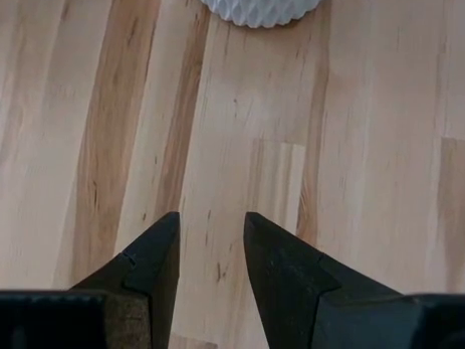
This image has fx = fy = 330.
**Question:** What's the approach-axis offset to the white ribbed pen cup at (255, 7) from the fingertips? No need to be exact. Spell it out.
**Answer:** sixteen centimetres

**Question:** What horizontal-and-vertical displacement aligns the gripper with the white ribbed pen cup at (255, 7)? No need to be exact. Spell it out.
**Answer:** right four centimetres and up nine centimetres

